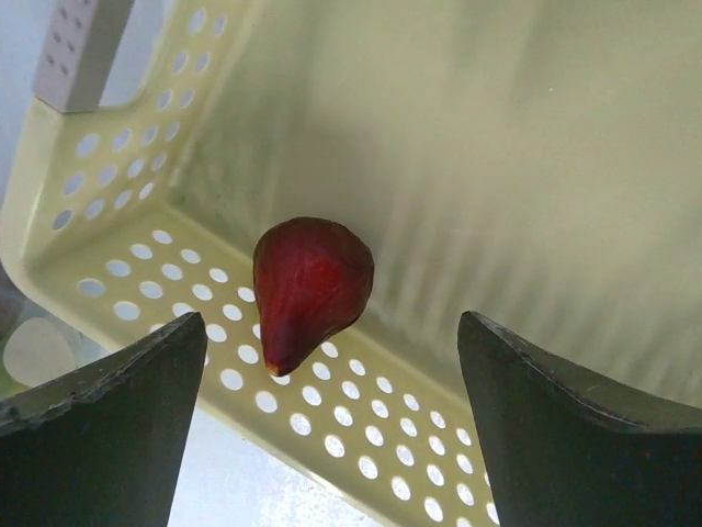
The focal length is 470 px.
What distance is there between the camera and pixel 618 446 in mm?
67

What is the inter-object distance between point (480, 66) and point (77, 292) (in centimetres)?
16.5

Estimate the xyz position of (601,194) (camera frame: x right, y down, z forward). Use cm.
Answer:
(9.7, -2.7, 18.7)

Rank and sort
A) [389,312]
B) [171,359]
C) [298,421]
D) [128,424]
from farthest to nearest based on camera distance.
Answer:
[389,312] → [298,421] → [171,359] → [128,424]

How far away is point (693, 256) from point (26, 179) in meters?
0.24

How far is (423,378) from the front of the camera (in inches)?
9.09

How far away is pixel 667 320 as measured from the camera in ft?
0.66

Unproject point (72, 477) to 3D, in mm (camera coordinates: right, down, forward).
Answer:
(-43, 33, 71)

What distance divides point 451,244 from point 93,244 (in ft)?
0.47

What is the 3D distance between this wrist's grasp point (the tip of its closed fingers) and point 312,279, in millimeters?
28

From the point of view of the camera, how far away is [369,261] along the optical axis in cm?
19.4

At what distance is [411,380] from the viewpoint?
0.745 feet

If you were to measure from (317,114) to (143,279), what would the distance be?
95 mm

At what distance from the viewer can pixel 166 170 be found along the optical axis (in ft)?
0.66

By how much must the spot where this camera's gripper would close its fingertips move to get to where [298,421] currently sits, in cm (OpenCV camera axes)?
(-1.3, 4.0, 2.3)

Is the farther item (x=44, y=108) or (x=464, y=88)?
(x=464, y=88)

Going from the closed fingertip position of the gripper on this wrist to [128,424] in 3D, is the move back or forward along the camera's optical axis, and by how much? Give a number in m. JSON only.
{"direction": "back", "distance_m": 0.059}

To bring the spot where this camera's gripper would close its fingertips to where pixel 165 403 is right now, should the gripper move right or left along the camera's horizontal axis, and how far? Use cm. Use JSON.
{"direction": "left", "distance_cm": 3.8}

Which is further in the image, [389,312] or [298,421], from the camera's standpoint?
[389,312]

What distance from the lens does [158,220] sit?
8.17 inches

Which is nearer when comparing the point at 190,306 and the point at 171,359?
the point at 171,359

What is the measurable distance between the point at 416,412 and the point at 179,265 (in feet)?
0.40

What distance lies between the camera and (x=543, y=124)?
0.18 meters

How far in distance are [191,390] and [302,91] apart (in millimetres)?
122

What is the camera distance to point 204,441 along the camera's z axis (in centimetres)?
27.9

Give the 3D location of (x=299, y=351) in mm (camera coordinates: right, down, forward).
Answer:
(-19, 33, 176)

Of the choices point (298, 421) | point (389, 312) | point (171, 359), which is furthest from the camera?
point (389, 312)
